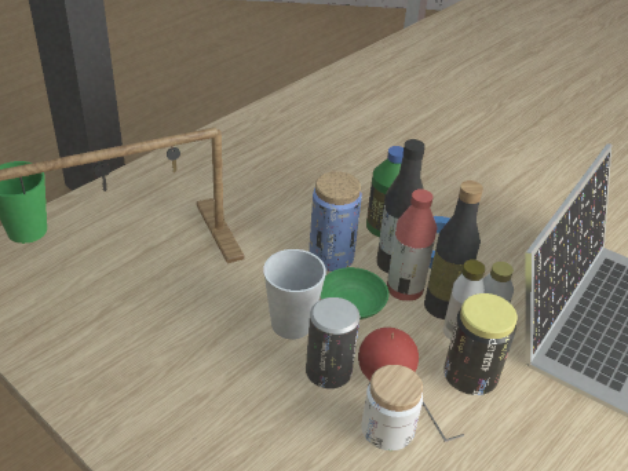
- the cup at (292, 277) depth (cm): 116
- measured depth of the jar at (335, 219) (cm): 119
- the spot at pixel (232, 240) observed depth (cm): 130
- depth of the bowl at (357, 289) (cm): 124
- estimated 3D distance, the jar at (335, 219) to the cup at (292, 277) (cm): 11
